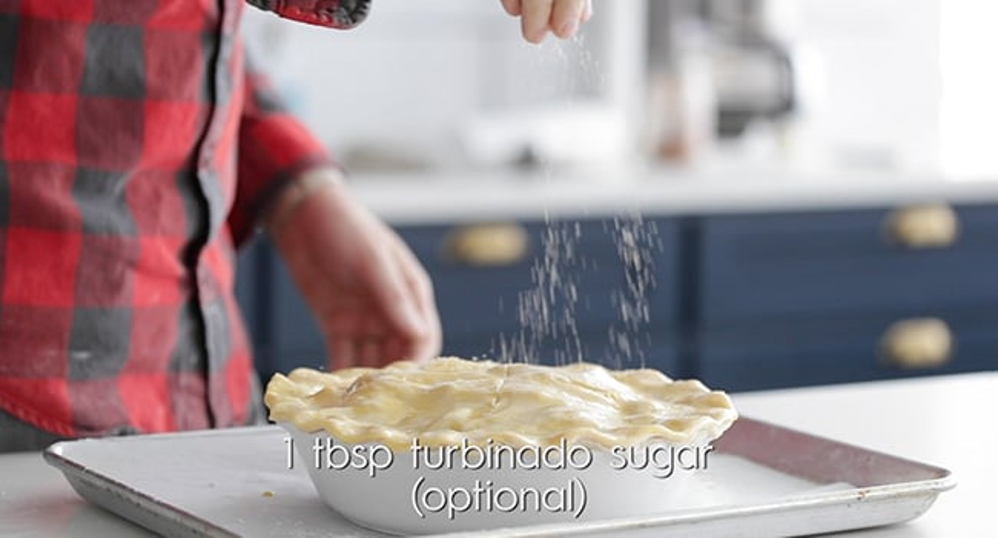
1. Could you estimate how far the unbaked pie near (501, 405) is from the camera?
It's roughly 150.7 centimeters from the lens.
